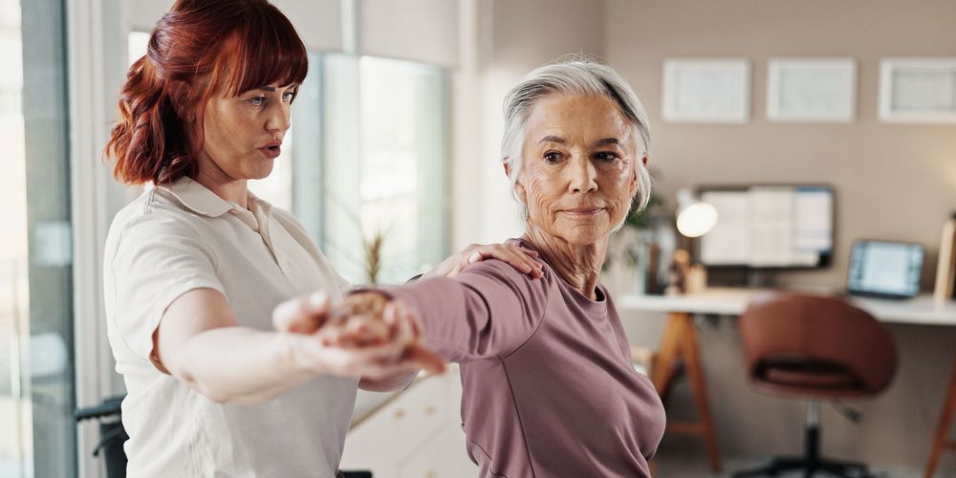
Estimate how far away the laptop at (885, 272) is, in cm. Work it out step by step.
Endpoints: (847, 269), (922, 269)
True size ≈ 35.3 cm
Size in the image = 922 - 847 = 75 px
Focal length ≈ 930 px
Depth = focal length · true size / size in the image = 930 · 35.3 / 75 = 437.7 cm
